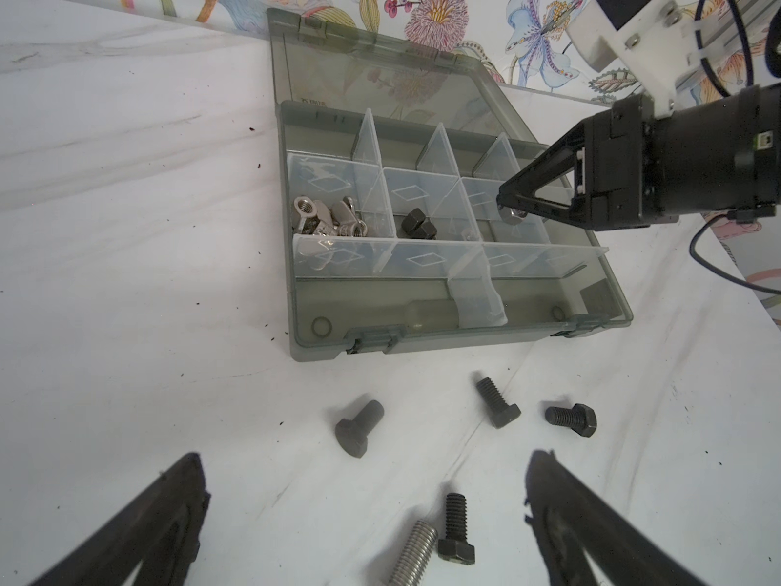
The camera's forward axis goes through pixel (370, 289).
Question: where's the silver bolt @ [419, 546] relative to the fingertips? xyz in inches, axes x right, y down, z forward
Answer: (1.3, 3.8, 4.1)

Question: What is the position of the lid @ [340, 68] in inches, measured from the camera along the axes x right, y down, z forward?
Answer: (-1.2, -9.4, 15.4)

Question: Give the position of the black screw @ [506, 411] in the camera frame (x right, y down, z forward), in inches.
Answer: (4.1, 3.5, 9.7)

